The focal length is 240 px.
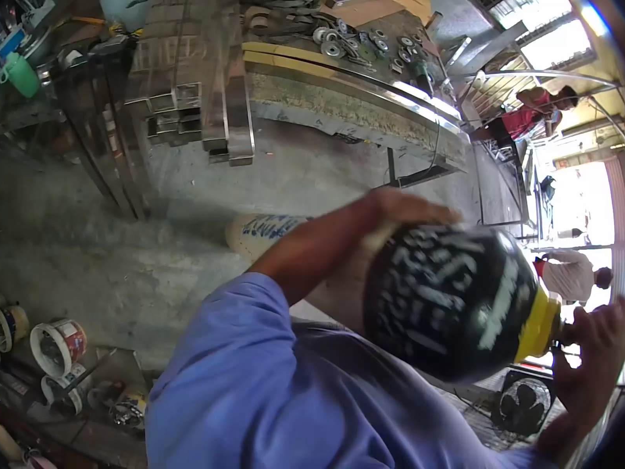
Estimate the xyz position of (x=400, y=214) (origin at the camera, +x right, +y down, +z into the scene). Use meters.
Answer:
(0.126, -0.029, 0.325)

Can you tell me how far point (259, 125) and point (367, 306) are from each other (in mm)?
1329

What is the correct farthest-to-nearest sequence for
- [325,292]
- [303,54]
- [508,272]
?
[303,54] → [325,292] → [508,272]

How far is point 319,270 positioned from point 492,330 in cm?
22.3

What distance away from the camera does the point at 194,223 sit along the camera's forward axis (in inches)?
46.55

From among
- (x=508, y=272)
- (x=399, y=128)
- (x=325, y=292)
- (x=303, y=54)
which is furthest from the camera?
(x=303, y=54)

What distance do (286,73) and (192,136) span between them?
0.380 meters

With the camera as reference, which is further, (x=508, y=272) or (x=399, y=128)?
(x=399, y=128)

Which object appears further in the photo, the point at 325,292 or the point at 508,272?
the point at 325,292

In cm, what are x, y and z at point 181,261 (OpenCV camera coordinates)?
(-69.1, 14.1, 113.8)

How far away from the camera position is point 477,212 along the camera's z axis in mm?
2150

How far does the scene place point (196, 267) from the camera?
1.163 metres

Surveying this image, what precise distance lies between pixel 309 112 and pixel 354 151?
100.3 centimetres

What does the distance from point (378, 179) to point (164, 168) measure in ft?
4.412

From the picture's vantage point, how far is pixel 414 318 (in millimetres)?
238

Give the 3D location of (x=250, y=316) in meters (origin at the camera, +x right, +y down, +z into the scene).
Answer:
(-0.061, 0.082, 0.226)

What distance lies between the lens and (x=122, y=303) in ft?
3.160

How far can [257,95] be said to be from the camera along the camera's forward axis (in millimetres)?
585

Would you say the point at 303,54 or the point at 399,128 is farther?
the point at 303,54

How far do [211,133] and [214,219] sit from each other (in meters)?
0.902

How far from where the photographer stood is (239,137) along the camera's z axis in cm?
41.8

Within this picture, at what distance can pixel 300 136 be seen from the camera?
4.753 feet

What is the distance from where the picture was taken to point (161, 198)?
3.595 ft
